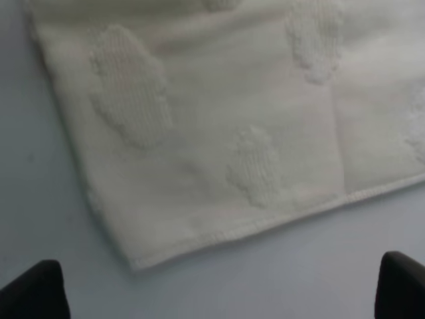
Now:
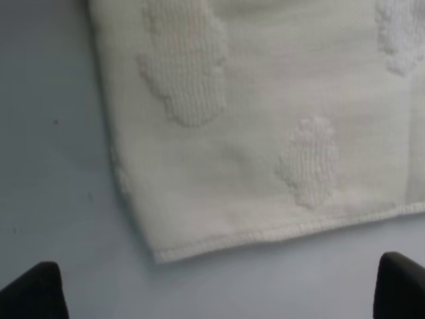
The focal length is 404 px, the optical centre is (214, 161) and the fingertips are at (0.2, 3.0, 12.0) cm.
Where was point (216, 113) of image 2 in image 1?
[165, 134]
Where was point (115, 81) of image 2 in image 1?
[75, 119]
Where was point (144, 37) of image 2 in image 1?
[94, 79]
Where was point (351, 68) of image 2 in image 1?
[275, 83]
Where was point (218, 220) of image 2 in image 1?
[182, 227]
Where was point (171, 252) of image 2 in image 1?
[145, 260]
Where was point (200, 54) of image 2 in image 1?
[143, 87]
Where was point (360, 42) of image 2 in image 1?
[278, 62]
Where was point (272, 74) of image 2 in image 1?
[208, 97]
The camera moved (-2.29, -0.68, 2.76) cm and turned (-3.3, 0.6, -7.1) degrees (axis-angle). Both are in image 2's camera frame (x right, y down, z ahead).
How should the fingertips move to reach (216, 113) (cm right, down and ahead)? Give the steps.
In image 1: (165, 134)
Lens distortion: small
Corrected for the turn = (165, 134) rotated by (3.3, -0.6, 7.1) degrees = (166, 104)
Disparity in x = 166 − 216 = -50 px
Pixels from centre = 166 − 214 = -48 px
Depth = (focal length × move right − pixels from centre × move ahead) ÷ disparity = (404 × (-2.29) − (-48) × 2.76) ÷ (-50) = (-925.16 − (-132.48)) ÷ (-50) = -792.68 ÷ (-50) = 15.9 cm
Right of the camera = (x − centre x) × depth ÷ focal length = (216 − 214) × 15.9 ÷ 404 = 0.1 cm
Down from the camera = (y − centre y) × depth ÷ focal length = (113 − 161) × 15.9 ÷ 404 = -1.9 cm
From the fingertips = (right, down, depth) − fingertips = (0.1, -1.9, 15.9) − (0.2, 3.0, 12.0) = (-0.1, -4.9, 3.9) cm
Between the fingers? no
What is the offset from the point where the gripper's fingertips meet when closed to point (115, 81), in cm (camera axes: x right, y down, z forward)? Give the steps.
In image 1: (75, 119)
Lens distortion: small
Corrected for the turn = (75, 119) rotated by (3.3, -0.6, 7.1) degrees = (77, 78)
Disparity in x = 77 − 115 = -38 px
Pixels from centre = 77 − 214 = -137 px
Depth = (focal length × move right − pixels from centre × move ahead) ÷ disparity = (404 × (-2.29) − (-137) × 2.76) ÷ (-38) = (-925.16 − (-378.12)) ÷ (-38) = -547.04 ÷ (-38) = 14.4 cm
Right of the camera = (x − centre x) × depth ÷ focal length = (115 − 214) × 14.4 ÷ 404 = -3.5 cm
Down from the camera = (y − centre y) × depth ÷ focal length = (81 − 161) × 14.4 ÷ 404 = -2.9 cm
From the fingertips = (right, down, depth) − fingertips = (-3.5, -2.9, 14.4) − (0.2, 3.0, 12.0) = (-3.7, -5.9, 2.4) cm
Between the fingers? no
